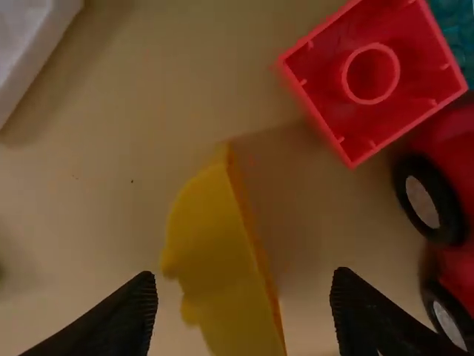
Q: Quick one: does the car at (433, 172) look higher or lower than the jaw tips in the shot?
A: higher
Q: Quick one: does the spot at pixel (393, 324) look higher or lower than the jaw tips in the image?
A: lower
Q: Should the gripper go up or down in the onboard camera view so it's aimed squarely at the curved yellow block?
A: up
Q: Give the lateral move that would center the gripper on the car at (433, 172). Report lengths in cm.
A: right: 5 centimetres
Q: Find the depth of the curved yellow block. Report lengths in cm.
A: 7 centimetres
